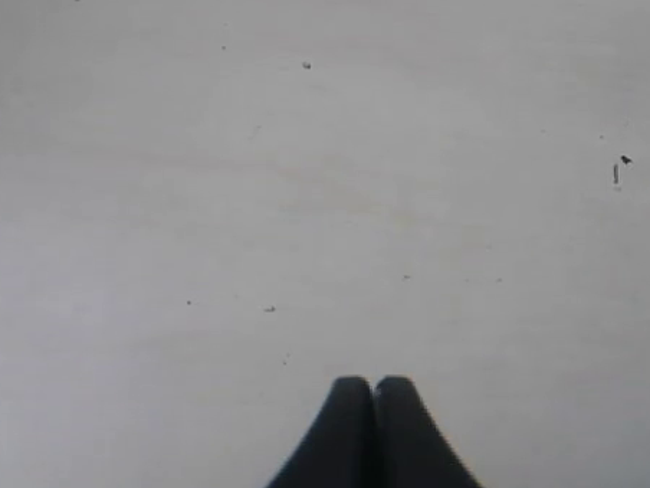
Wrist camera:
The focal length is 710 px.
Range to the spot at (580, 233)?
I'd say 0.280 meters.
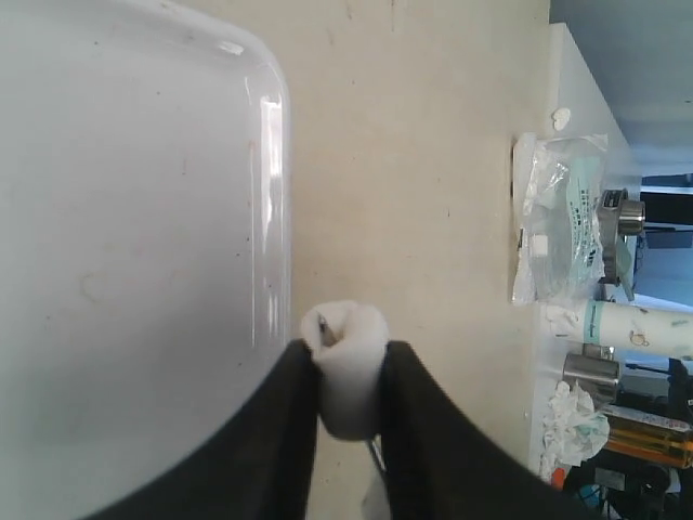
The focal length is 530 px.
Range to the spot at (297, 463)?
I'd say 0.086 meters.
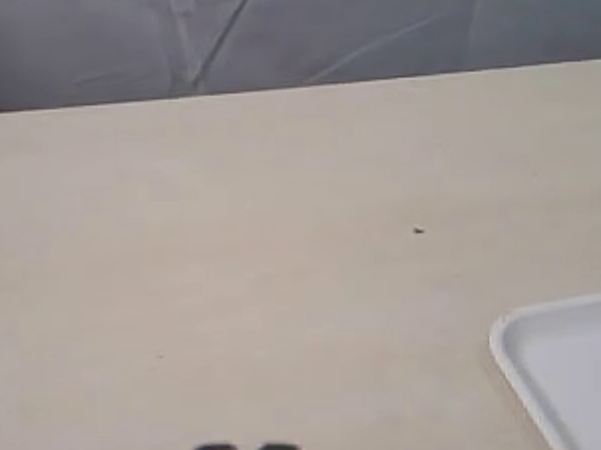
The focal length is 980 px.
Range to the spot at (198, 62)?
I'd say 0.847 meters.
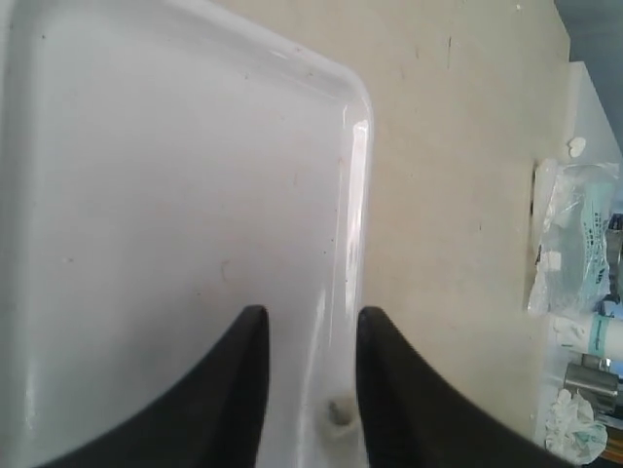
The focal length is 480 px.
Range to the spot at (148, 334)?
I'd say 0.175 meters.
